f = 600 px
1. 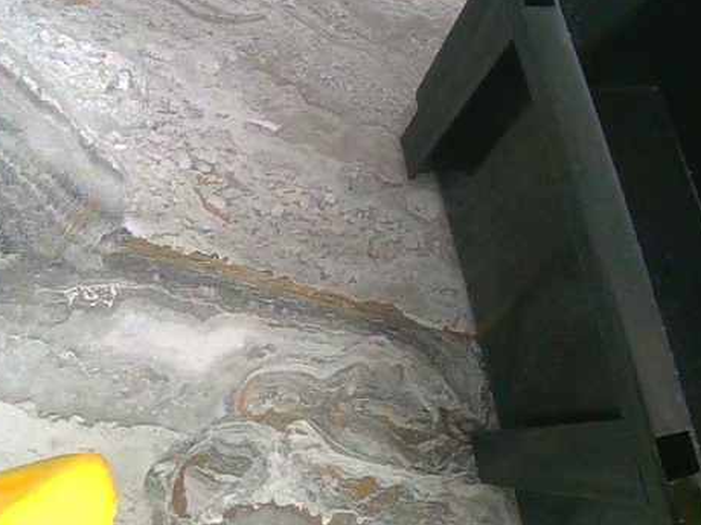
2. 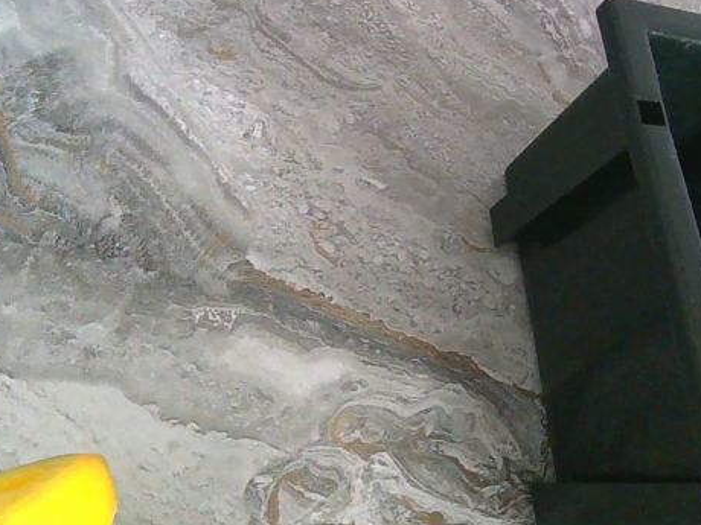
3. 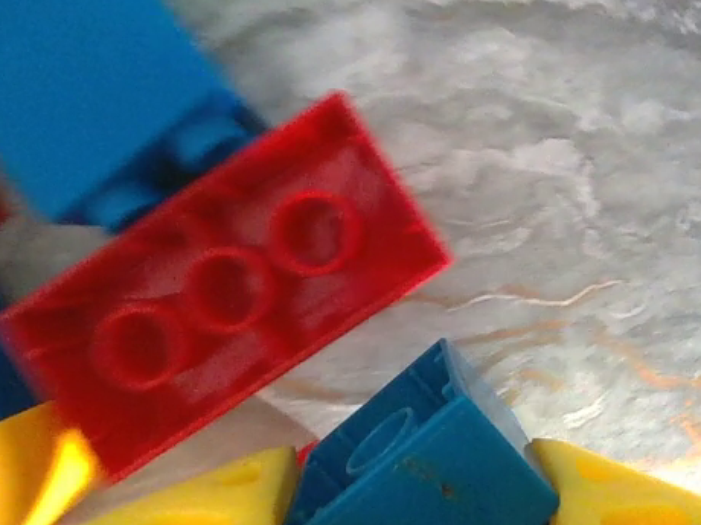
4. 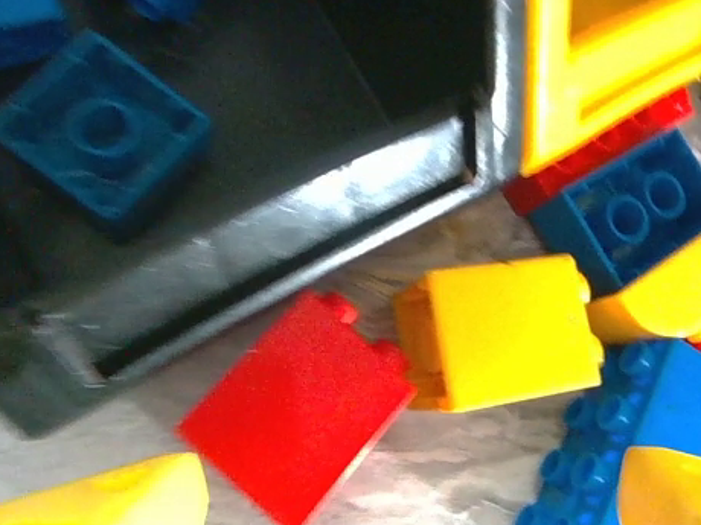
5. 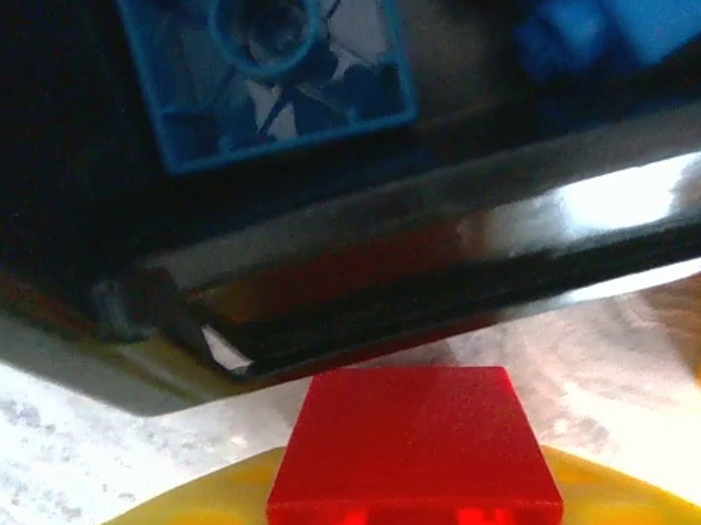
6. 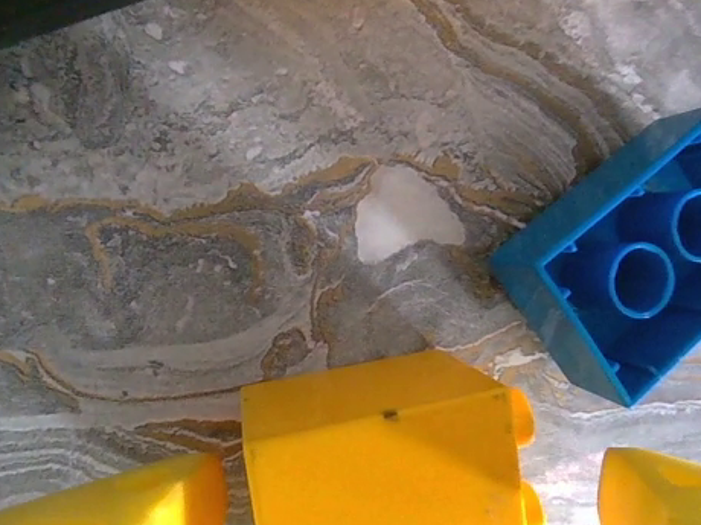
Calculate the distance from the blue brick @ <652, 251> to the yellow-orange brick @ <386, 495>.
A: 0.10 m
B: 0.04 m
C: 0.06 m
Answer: C
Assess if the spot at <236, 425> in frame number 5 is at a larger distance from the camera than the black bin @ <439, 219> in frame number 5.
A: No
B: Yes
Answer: B
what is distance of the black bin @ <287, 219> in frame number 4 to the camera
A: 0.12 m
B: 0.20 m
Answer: A
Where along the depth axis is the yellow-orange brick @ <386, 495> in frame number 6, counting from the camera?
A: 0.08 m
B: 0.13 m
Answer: A
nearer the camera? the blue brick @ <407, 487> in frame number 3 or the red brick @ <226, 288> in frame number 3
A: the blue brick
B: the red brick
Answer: A
